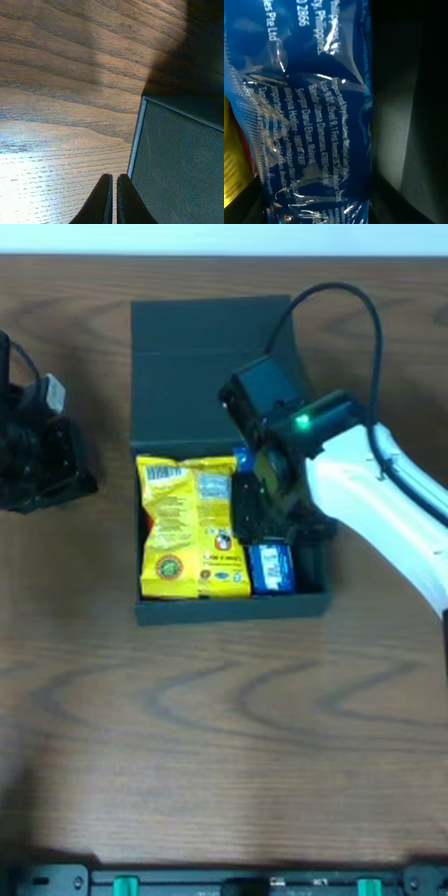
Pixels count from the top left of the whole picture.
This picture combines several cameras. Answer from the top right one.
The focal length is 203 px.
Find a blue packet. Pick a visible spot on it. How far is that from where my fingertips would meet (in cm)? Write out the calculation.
Where the fingertips would meet: pixel (315, 185), depth ≈ 9.5 cm
Blue packet: pixel (312, 112), depth ≈ 6.7 cm
Forward = object depth − fingertip depth = 6.7 − 9.5 = -2.8 cm
Right of the fingertips ≈ -0.1 cm
Down from the fingertips ≈ -3.4 cm
Straight-line distance = √(forward² + right² + down²) = √((-2.8)² + (-0.1)² + (-3.4)²) = 4.4 cm
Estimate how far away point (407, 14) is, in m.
0.11
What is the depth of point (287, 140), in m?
0.07
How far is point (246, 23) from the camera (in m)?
0.06
